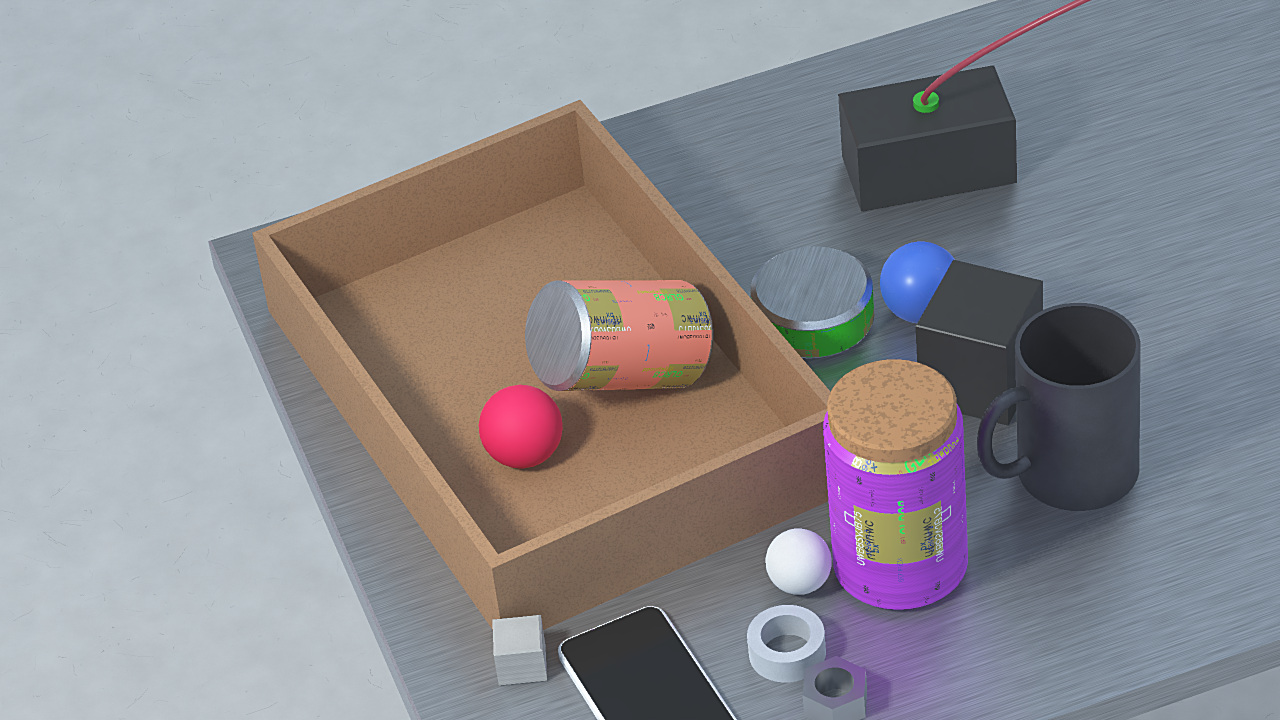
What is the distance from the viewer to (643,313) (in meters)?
2.50

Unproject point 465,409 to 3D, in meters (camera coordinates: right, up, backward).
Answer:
(-0.120, -0.034, -2.568)

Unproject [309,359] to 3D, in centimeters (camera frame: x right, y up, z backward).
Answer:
(-23.1, 0.0, -260.3)

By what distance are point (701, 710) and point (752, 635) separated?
0.06 metres

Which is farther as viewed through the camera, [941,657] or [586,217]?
[586,217]

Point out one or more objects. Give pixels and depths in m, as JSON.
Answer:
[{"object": "can", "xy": [816, 299], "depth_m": 2.570}]

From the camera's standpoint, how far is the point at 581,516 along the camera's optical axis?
2.48 m

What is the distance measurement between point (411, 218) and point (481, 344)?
0.379 ft

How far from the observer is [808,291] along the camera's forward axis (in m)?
2.58

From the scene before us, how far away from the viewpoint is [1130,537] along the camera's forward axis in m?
2.43

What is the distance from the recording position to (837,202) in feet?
8.84

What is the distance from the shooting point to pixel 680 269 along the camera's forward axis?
260.1cm

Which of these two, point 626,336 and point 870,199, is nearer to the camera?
point 626,336

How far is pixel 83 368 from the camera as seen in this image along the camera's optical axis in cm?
354.4

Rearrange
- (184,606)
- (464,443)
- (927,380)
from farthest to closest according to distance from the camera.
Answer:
1. (184,606)
2. (464,443)
3. (927,380)

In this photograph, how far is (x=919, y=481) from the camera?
2.32 metres

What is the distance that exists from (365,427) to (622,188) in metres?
0.27

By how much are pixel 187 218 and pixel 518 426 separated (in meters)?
1.27
